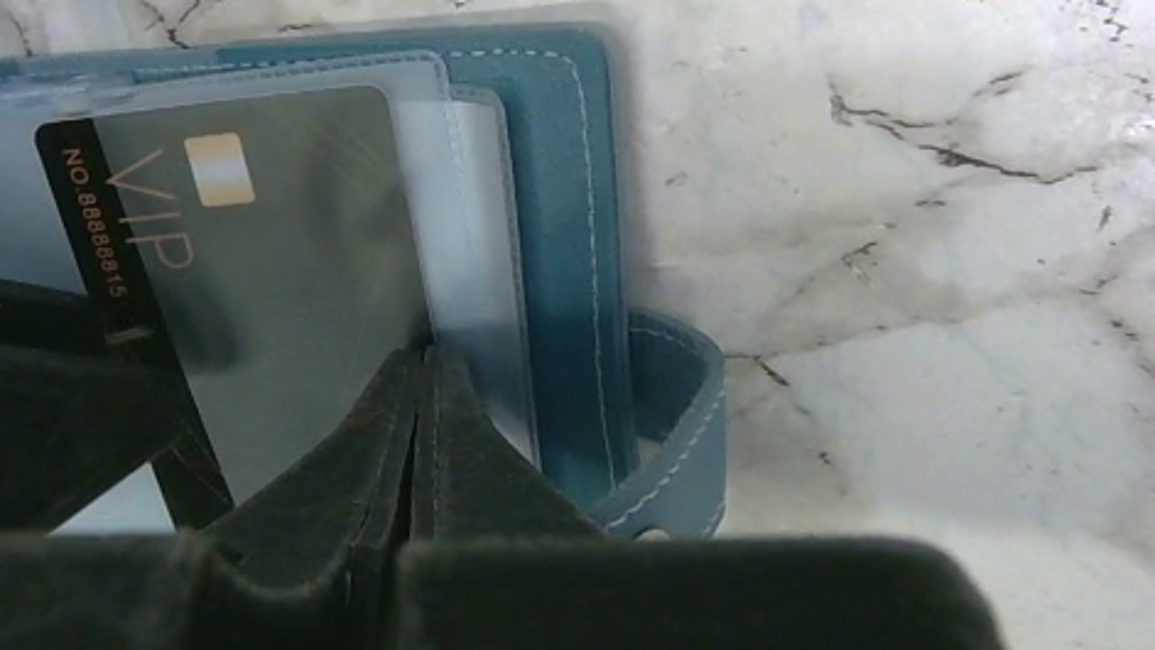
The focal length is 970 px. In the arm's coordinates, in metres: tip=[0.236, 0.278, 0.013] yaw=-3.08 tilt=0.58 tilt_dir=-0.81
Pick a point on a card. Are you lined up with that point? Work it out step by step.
Card: pixel (243, 236)
Spot straight below the gripper: (444, 348)
Offset right in the image: about -0.027 m
Offset up in the image: about 0.021 m
Image right, in the arm's axes = (cos(yaw), sin(yaw)) = (cos(-3.08), sin(-3.08)) = (-0.998, -0.062)
Image up, in the arm's axes = (-sin(yaw), cos(yaw)) = (0.062, -0.998)
Move = offset right * image right + offset up * image up = -0.027 * (-0.998, -0.062) + 0.021 * (0.062, -0.998) = (0.028, -0.019) m
New position = tip + move = (0.236, 0.278) + (0.028, -0.019) = (0.264, 0.259) m
Distance to move = sqrt(0.028^2 + (-0.019)^2) = 0.034 m
Lined up (within 0.02 m)? 0.034 >= 0.02, so no
